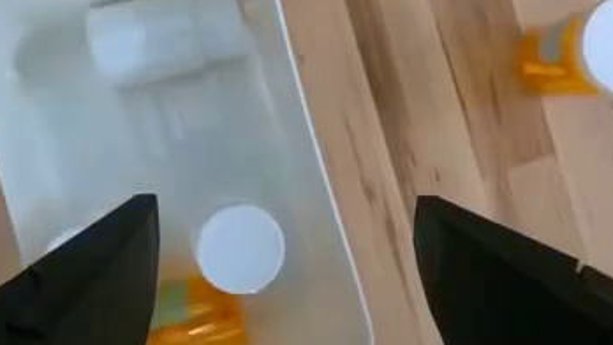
Question: Where along the depth axis is the spot at (568, 322), counting from the camera? Reply in plain English.
Answer: The spot at (568, 322) appears at a camera distance of 69 millimetres.

Question: Verify: the spot at (50, 44) has smaller depth from the camera than the spot at (562, 328).
Answer: no

Question: Give me the direct distance from the spot at (562, 328) to the spot at (50, 44). Reply in plain English.
Answer: The direct distance between the spot at (562, 328) and the spot at (50, 44) works out to 285 millimetres.

Question: Give the depth of the spot at (539, 194) relative to the camera. Reply in plain English.
Answer: The z-distance from the camera to the spot at (539, 194) is 329 millimetres.

Question: Depth reading at the spot at (418, 298)? Reply in plain English.
Answer: The camera depth at the spot at (418, 298) is 325 millimetres.

